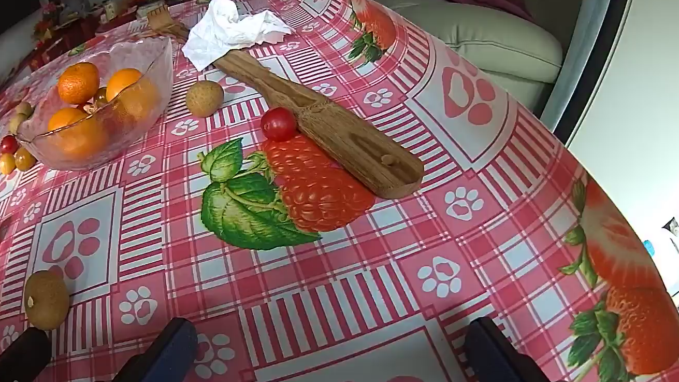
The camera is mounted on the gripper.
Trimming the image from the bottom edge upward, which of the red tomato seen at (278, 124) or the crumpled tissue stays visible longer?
The crumpled tissue

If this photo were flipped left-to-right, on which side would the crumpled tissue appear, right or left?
Right

